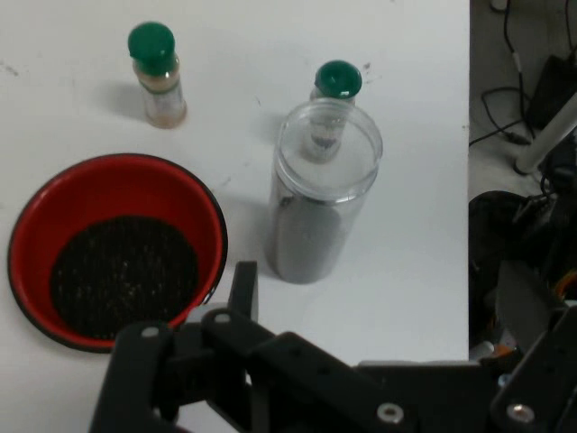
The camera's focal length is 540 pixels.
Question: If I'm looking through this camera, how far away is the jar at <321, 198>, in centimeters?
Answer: 31.2 cm

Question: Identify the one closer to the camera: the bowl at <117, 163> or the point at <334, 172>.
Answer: the point at <334, 172>

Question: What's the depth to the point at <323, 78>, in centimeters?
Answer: 42.6 cm

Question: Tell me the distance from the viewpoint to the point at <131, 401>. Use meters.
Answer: 0.103 m

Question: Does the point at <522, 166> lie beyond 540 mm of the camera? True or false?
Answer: true

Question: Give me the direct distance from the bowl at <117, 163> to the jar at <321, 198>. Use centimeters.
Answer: 19.7 cm

